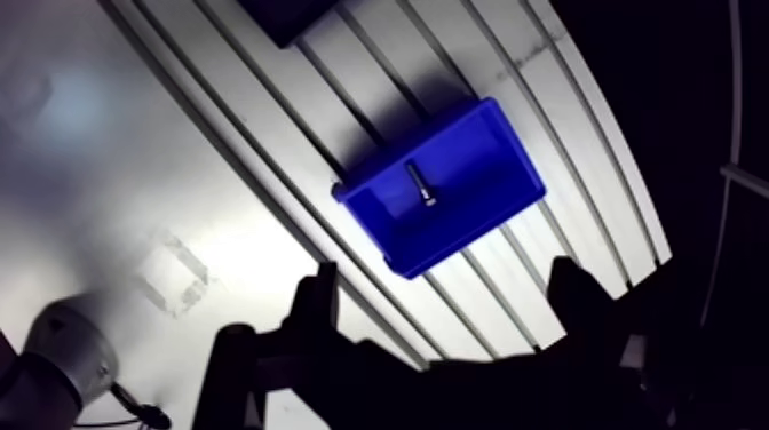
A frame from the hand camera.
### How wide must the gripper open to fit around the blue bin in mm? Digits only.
111

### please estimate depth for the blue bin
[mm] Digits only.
428

